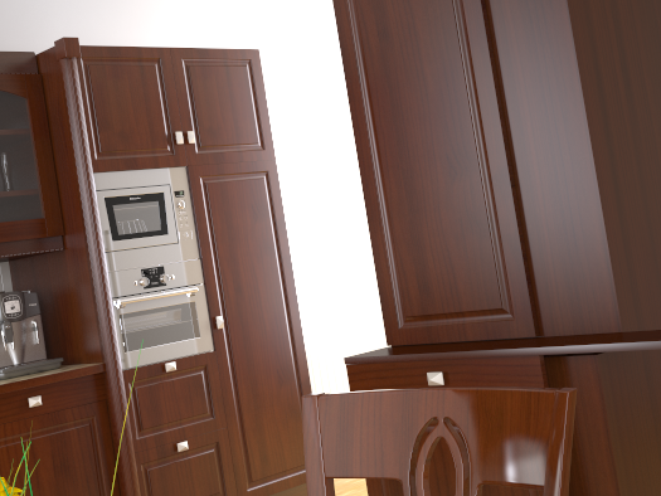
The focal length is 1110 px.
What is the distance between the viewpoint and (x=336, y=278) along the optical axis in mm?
5904

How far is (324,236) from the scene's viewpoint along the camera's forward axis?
19.3 feet

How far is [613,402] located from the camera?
2653mm

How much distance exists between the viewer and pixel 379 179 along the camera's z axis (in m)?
3.17

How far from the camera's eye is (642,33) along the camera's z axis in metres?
2.96

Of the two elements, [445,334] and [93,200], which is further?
[93,200]

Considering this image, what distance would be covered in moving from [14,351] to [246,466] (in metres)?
1.09

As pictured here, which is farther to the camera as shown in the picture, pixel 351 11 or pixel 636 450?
pixel 351 11

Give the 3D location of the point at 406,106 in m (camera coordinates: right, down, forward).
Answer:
(0.21, -0.39, 3.07)

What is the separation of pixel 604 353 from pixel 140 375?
2.11 meters

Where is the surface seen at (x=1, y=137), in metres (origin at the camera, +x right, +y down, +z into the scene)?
(-1.22, -0.41, 4.06)

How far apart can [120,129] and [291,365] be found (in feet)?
4.19

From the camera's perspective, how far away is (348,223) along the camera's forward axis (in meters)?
6.01

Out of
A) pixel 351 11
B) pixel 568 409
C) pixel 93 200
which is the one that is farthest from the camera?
pixel 93 200

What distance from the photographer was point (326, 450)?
1207 mm

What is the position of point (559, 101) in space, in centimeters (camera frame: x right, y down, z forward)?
(56, -36, 276)

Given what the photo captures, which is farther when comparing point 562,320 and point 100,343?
point 100,343

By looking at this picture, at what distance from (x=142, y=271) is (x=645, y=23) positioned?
2.16 m

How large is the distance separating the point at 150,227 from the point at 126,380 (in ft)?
2.02

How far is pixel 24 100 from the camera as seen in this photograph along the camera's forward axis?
4148 mm

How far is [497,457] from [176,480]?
11.2 feet

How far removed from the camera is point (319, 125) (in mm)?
5944

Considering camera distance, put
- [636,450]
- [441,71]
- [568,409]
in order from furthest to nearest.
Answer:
[441,71] → [636,450] → [568,409]
